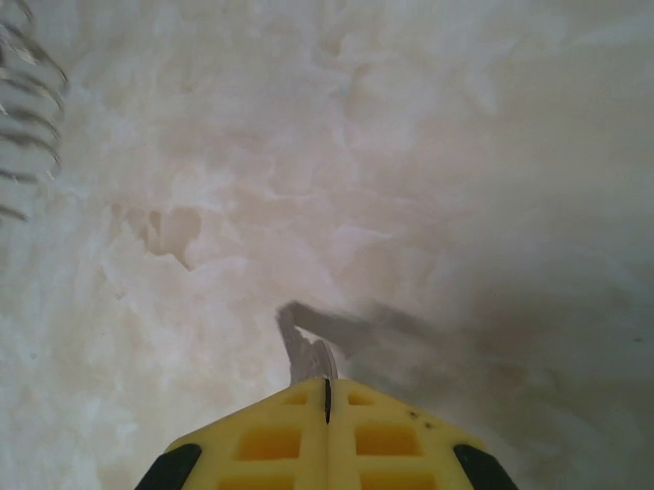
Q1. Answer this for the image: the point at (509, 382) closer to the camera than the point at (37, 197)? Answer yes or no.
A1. Yes.

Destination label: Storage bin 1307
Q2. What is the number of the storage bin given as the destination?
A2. 1307

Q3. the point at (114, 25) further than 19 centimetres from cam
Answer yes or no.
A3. Yes.

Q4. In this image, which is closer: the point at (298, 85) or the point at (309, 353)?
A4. The point at (309, 353).

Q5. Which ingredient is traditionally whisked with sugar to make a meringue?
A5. Egg whites

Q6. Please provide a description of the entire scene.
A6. A pale, mottled cream surface resembling marble fills most of the view, with part of a metal coil at the upper left. Yellow gripper jaws with rectangular recesses enter from the bottom edge, and a thin, bent grey item is visible at their tip. A dark shadow falls across the surface to the lower right.

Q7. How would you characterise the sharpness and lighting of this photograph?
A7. The image is somewhat soft and hazy, with uneven lighting and a dark shadow towards the lower right.

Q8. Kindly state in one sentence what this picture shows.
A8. The picture shows a yellow gripper above a cream, marble-patterned surface, with a thin grey item at its tip and part of a metal coil in the upper left corner.

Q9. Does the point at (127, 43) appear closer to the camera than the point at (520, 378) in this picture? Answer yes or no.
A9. No.

